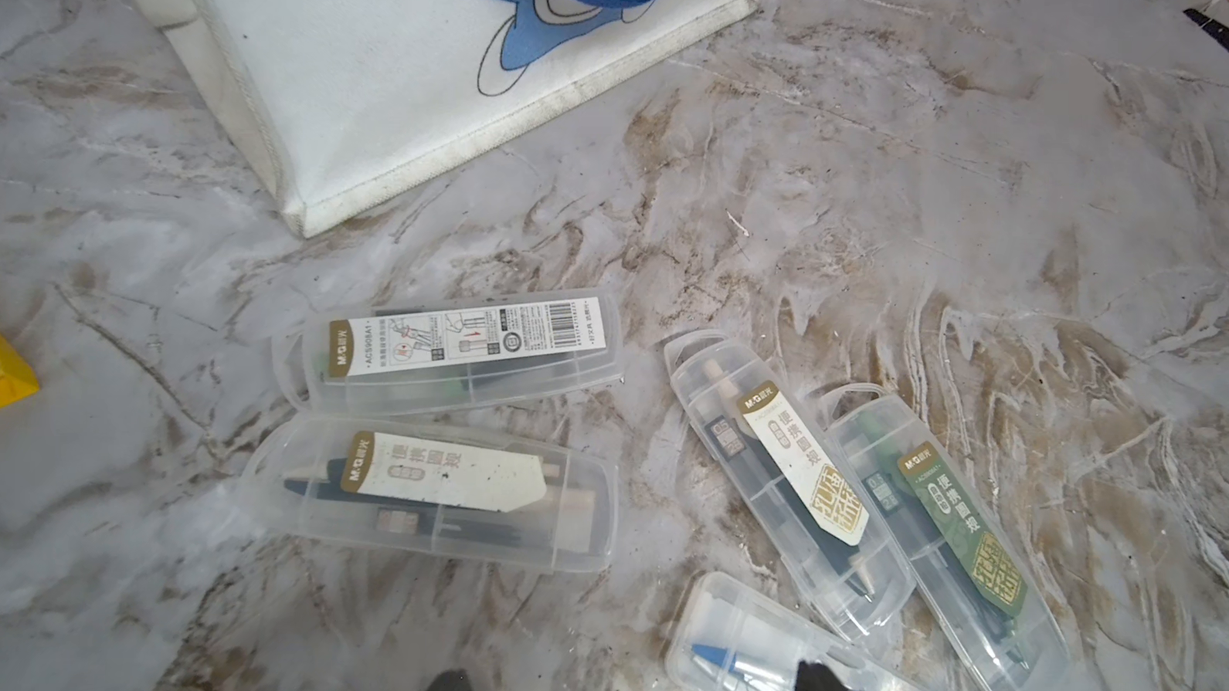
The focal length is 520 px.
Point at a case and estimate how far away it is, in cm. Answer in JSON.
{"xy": [558, 530], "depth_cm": 21.4}
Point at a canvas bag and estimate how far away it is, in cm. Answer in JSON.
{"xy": [378, 44], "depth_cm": 21.0}
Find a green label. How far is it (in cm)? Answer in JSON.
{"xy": [991, 568], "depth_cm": 22.0}
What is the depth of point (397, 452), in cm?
19.7
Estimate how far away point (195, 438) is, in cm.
20.5
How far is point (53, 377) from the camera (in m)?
0.204
